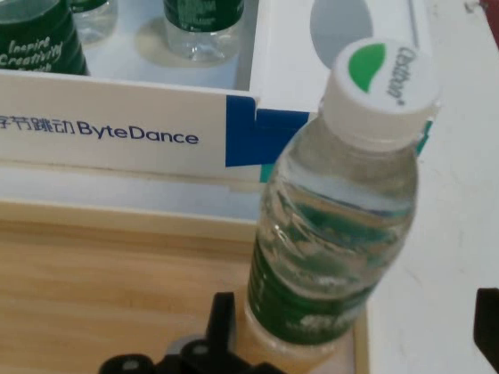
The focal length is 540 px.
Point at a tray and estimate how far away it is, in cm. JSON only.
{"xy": [75, 293], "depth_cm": 31.5}
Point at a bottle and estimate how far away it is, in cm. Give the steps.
Location: (342, 231)
Opposite edges: (275, 166), (410, 226)
Span in pixels = √((410 − 275)² + (226 − 166)²) = 148 px
Physical span ≈ 5.6 cm
Depth = focal length × physical span ÷ span in pixels = 540 × 5.6 ÷ 148 = 20.4 cm
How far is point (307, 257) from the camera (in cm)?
20.4
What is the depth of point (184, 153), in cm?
34.6
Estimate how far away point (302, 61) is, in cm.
32.4
